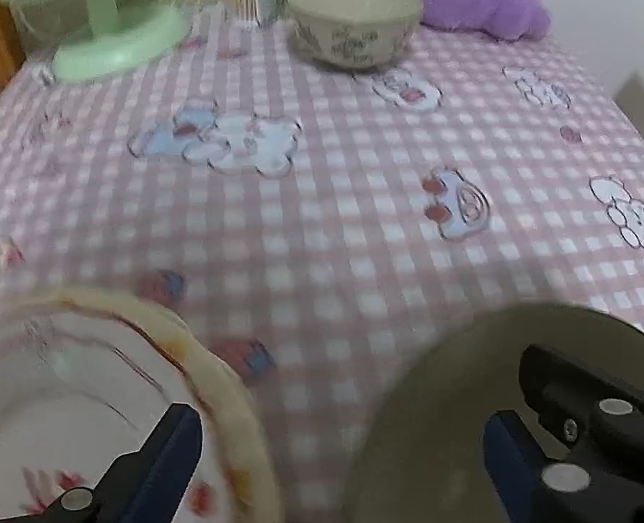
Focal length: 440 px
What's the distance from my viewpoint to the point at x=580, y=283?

25.0 centimeters

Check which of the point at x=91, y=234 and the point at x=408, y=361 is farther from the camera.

the point at x=91, y=234

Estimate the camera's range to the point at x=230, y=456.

14.6 centimeters

